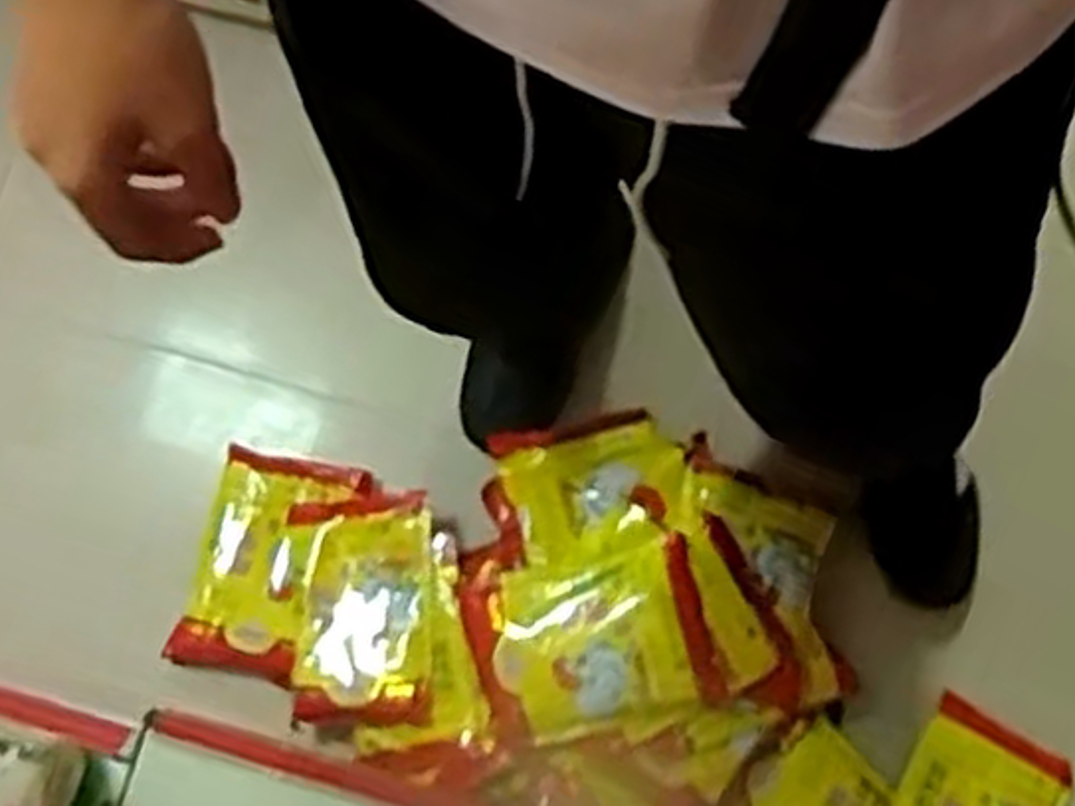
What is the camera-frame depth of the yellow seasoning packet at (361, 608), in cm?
128.9
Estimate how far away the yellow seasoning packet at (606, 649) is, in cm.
119.0
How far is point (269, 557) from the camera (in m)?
1.315
